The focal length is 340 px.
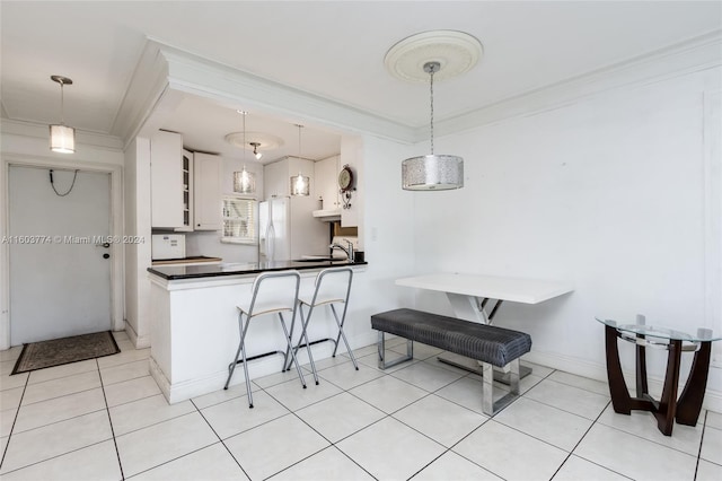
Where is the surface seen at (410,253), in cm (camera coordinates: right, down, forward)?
(60, 16, 417)

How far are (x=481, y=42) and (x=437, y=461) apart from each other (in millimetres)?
2565

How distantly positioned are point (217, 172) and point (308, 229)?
164 cm

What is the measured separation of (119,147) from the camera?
4.28 m

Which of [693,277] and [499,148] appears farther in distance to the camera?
[499,148]

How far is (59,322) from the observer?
407 cm

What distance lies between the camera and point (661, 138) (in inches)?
98.1

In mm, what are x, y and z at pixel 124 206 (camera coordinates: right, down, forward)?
(-2975, -433, 4277)

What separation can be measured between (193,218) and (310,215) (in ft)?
5.63

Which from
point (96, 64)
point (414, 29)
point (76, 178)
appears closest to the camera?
point (414, 29)

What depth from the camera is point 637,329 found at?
2.21m

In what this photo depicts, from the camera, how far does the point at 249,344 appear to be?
286 centimetres

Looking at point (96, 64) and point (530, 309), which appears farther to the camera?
point (530, 309)

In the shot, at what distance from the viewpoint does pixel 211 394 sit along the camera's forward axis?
257 centimetres

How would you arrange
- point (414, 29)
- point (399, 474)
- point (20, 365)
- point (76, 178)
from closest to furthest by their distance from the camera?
point (399, 474)
point (414, 29)
point (20, 365)
point (76, 178)

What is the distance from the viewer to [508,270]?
335 cm

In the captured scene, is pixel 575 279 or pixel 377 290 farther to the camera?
pixel 377 290

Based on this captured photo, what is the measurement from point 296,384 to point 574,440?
192cm

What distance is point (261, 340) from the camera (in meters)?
2.93

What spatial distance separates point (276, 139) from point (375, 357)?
2979mm

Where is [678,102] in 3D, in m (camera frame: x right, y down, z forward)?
(2.27, -0.99, 2.43)

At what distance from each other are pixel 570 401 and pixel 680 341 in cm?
81

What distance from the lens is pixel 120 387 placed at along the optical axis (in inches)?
106
